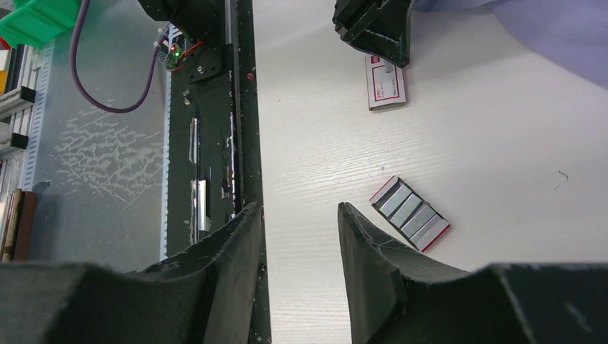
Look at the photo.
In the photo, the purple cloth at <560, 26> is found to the right of the gripper.
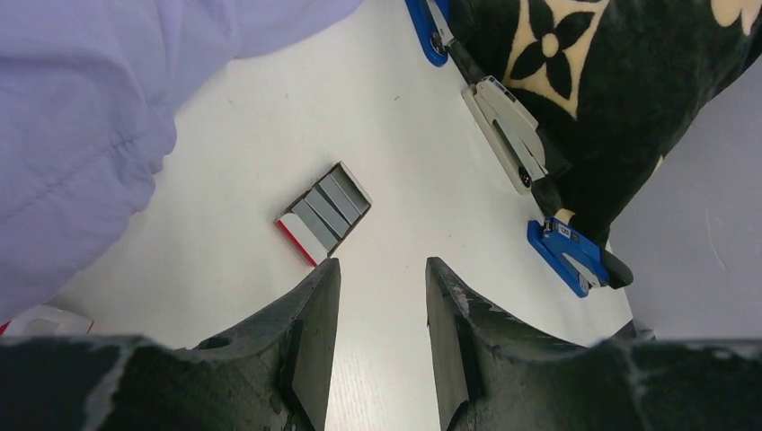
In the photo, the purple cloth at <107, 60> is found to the left of the gripper.
